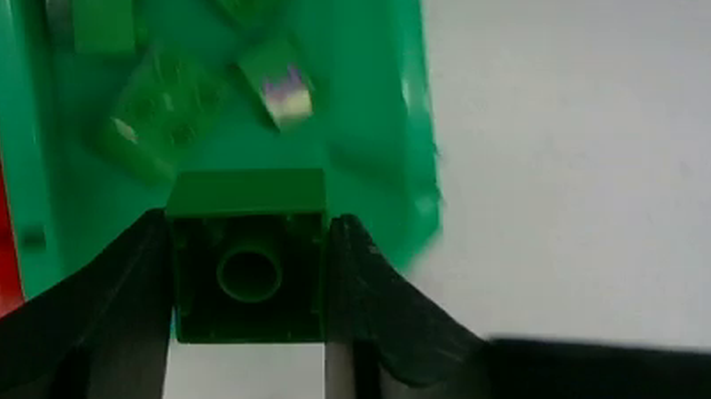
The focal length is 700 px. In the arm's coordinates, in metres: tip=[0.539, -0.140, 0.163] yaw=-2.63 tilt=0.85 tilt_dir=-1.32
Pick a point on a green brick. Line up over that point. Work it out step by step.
Green brick: pixel (247, 279)
Where the gripper would land: (240, 230)
Gap right in the image ≈ -0.002 m
Gap up in the image ≈ -0.007 m
Image right, in the arm's axes = (cos(yaw), sin(yaw)) = (cos(-2.63), sin(-2.63)) = (-0.872, -0.490)
Image up, in the arm's axes = (-sin(yaw), cos(yaw)) = (0.490, -0.872)
Move = gap right × image right + gap up × image up = -0.002 × (-0.872, -0.490) + (-0.007) × (0.490, -0.872) = (-0.002, 0.007) m
Goal = tip + move = (0.539, -0.140) + (-0.002, 0.007) = (0.537, -0.133) m
Length of the move = √((-0.002)² + 0.007²) = 0.007 m
Lined up to begin with (within 0.02 m)? 0.007 < 0.02, so yes
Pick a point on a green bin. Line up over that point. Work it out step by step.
Green bin: pixel (415, 70)
Where the gripper would land: (240, 230)
Gap right in the image ≈ 0.062 m
Gap up in the image ≈ 0.037 m
Image right, in the arm's axes = (cos(yaw), sin(yaw)) = (cos(-2.63), sin(-2.63)) = (-0.872, -0.490)
Image up, in the arm's axes = (-sin(yaw), cos(yaw)) = (0.490, -0.872)
Move = gap right × image right + gap up × image up = 0.062 × (-0.872, -0.490) + 0.037 × (0.490, -0.872) = (-0.036, -0.063) m
Goal = tip + move = (0.539, -0.140) + (-0.036, -0.063) = (0.503, -0.203) m
Length of the move = √((-0.036)² + (-0.063)²) = 0.073 m
Lined up to begin with (within 0.02 m)? 0.073 ≥ 0.02, so no
